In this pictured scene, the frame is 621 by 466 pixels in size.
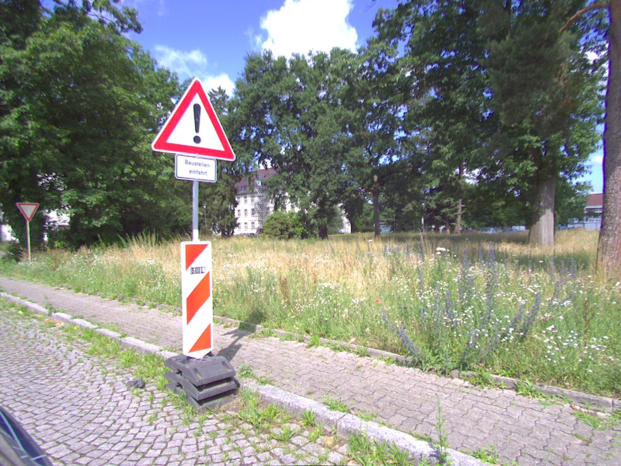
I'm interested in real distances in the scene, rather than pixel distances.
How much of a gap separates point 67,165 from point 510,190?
22843 millimetres

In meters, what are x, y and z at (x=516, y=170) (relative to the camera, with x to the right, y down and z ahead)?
(11.49, -3.38, 21.52)

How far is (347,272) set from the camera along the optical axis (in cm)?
927

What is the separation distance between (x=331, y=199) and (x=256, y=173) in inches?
457

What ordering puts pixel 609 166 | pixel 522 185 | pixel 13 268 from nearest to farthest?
pixel 609 166 < pixel 13 268 < pixel 522 185

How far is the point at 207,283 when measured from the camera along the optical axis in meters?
7.44

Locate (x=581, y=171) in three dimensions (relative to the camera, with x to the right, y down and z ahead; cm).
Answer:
(1588, -347, 2258)

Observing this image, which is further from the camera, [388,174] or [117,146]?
[388,174]

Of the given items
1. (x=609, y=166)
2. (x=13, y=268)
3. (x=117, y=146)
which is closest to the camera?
(x=609, y=166)

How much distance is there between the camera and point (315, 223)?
49.1m

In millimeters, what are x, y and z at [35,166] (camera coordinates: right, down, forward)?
(-11519, -2692, 16316)

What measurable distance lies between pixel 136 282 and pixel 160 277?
19.0 inches

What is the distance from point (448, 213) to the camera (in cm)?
6257

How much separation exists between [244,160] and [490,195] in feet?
116

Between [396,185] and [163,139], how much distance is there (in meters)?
35.2

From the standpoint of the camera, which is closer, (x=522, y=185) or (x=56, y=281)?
(x=56, y=281)

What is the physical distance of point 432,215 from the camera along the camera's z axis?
66604 mm

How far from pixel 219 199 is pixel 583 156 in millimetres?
48535

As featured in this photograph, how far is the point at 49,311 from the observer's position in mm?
7316

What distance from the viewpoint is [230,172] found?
5380cm

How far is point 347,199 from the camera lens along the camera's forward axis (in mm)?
41052

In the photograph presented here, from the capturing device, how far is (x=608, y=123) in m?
9.49

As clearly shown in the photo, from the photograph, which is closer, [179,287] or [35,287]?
[179,287]
